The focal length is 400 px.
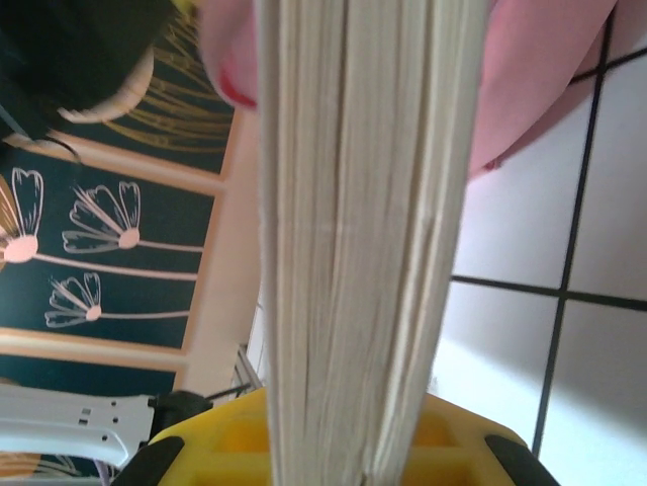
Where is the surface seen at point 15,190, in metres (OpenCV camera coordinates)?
(-0.526, -0.096, 0.675)

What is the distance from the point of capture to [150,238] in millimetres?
749

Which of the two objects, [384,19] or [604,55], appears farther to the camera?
[604,55]

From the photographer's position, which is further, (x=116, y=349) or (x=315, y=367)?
(x=116, y=349)

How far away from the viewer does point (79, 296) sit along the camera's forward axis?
0.712 meters

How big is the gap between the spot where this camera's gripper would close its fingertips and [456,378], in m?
0.147

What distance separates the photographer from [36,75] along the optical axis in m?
0.140

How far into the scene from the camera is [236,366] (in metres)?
0.787

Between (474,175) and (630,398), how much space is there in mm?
136

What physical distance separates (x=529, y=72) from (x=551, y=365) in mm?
127

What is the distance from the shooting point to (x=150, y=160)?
0.746 metres

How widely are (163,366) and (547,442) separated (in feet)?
2.414

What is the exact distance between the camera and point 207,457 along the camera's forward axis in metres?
0.059

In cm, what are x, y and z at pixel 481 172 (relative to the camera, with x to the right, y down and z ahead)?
(9.2, -4.3, 23.0)

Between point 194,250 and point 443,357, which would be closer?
point 443,357

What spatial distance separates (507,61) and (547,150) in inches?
1.86

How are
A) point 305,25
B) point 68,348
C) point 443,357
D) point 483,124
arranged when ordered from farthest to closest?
1. point 68,348
2. point 443,357
3. point 483,124
4. point 305,25

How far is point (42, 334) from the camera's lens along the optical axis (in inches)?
27.30

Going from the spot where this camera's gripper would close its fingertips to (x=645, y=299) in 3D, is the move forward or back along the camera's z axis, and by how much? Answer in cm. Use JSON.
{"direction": "forward", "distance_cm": 4.6}

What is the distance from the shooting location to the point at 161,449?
61mm

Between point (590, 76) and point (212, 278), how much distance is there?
2.330 ft

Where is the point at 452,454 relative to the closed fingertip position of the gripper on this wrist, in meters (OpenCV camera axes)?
(0.017, -0.004, -0.035)

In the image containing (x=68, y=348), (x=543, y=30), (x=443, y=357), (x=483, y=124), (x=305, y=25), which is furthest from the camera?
(x=68, y=348)

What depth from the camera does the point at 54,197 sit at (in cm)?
69.5

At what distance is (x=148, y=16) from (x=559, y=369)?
21.8cm

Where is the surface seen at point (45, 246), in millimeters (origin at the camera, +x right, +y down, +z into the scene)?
(-486, -1, 693)

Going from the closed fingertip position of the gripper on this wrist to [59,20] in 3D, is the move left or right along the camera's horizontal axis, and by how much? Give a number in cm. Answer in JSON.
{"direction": "left", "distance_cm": 10.1}
